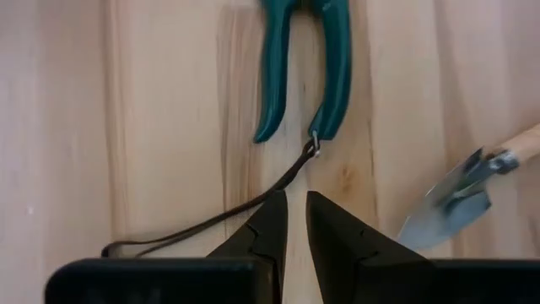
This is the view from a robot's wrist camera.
In the image, to move the wooden handle to the trowel, is the direction down or up?
=> Down.
fingertips to the left of the wooden handle?
=> Yes.
Without touching the camera, which way should the trowel be moved sideways so that it's centred horizontally in the frame?
=> Left.
